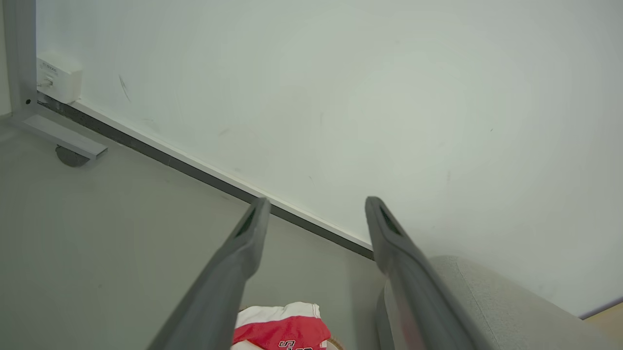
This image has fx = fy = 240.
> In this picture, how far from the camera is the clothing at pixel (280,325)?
About 40.6 centimeters from the camera.
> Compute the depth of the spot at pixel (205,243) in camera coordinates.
61.8 centimeters or so.
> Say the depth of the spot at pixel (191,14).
50.0 centimeters or so.
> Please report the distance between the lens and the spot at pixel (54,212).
Roughly 47.2 centimeters from the viewpoint.
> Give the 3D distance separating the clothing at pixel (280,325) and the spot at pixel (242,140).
Straight line: 47.6 centimeters.
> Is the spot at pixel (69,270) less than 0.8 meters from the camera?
Yes
